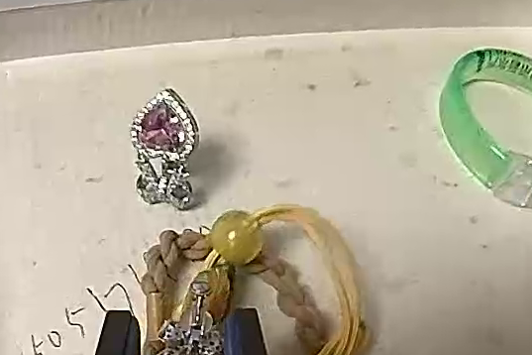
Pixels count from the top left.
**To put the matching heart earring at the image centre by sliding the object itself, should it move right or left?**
right

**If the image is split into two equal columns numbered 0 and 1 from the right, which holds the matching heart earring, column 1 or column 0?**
column 1

